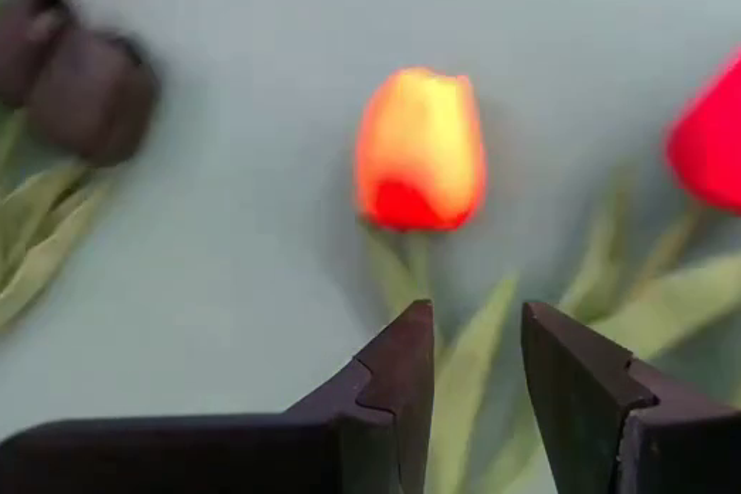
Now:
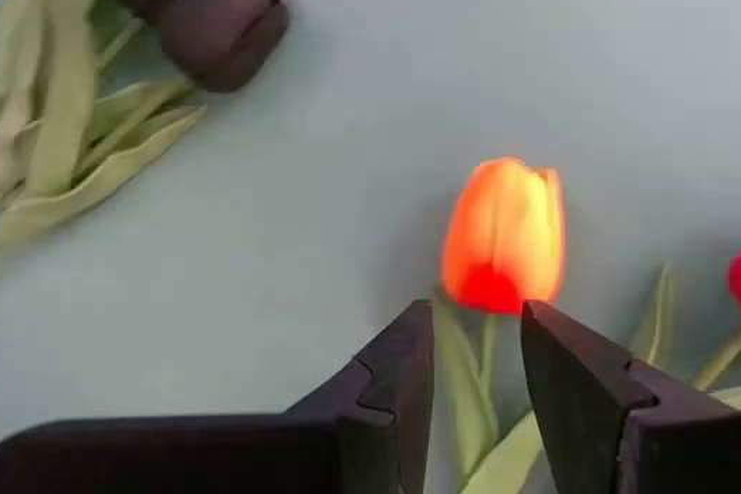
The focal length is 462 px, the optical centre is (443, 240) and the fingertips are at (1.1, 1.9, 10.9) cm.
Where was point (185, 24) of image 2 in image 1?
[53, 109]
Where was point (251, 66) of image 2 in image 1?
[135, 131]
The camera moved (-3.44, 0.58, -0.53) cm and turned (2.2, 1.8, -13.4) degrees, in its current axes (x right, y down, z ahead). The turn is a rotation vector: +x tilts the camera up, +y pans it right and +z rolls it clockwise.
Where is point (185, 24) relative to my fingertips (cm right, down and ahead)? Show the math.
Same point in image 1: (53, 109)
Lens distortion: small
Corrected for the turn = (53, 109) rotated by (-2.2, -1.8, 13.4) degrees = (73, 36)
Disparity in x = 73 - 185 = -112 px
Pixels from centre = 73 - 443 = -370 px
Depth = (focal length * move right - pixels from centre * move ahead) / disparity = (462 * (-3.44) - (-370) * (-0.53)) / (-112) = (-1589.28 - 196.1) / (-112) = -1785.38 / (-112) = 15.9 cm
Right of the camera ≈ -9.0 cm
Down from the camera ≈ -7.6 cm
Offset = (right, down, depth) - fingertips = (-9.0, -7.6, 15.9) - (1.1, 1.9, 10.9) = (-10.1, -9.5, 5.0) cm
Between the fingers? no
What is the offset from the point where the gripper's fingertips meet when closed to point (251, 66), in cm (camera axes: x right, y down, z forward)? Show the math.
Same point in image 1: (135, 131)
Lens distortion: small
Corrected for the turn = (135, 131) rotated by (-2.2, -1.8, 13.4) degrees = (150, 77)
Disparity in x = 150 - 251 = -101 px
Pixels from centre = 150 - 443 = -293 px
Depth = (focal length * move right - pixels from centre * move ahead) / disparity = (462 * (-3.44) - (-293) * (-0.53)) / (-101) = (-1589.28 - 155.29) / (-101) = -1744.57 / (-101) = 17.3 cm
Right of the camera = (x - centre x) * depth / focal length = (251 - 443) * 17.3 / 462 = -7.2 cm
Down from the camera = (y - centre y) * depth / focal length = (66 - 240) * 17.3 / 462 = -6.5 cm
Offset = (right, down, depth) - fingertips = (-7.2, -6.5, 17.3) - (1.1, 1.9, 10.9) = (-8.3, -8.4, 6.4) cm
Between the fingers? no
